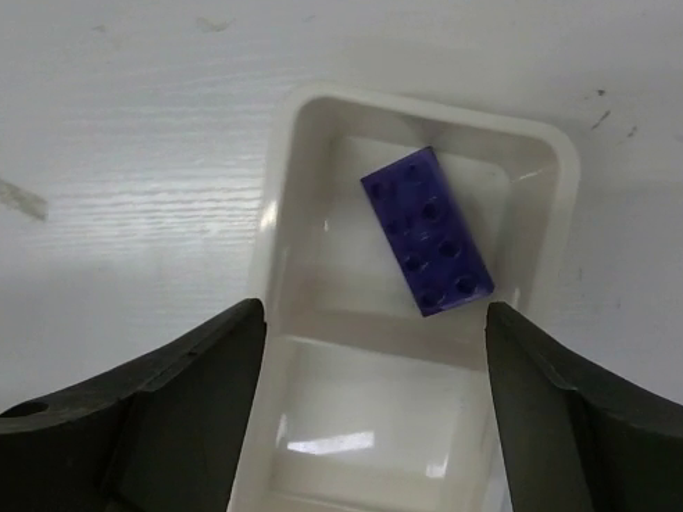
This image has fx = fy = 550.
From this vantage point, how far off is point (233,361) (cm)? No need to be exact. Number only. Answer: 13
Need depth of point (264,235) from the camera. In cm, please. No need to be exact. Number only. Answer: 18
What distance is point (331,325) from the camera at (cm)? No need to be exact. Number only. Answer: 23
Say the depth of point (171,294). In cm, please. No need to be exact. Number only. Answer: 25
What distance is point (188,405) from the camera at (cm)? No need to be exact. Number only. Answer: 10
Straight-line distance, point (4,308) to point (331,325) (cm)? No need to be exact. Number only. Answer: 15
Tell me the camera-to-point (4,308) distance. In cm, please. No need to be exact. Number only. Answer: 26
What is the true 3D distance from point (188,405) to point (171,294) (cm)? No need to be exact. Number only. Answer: 16
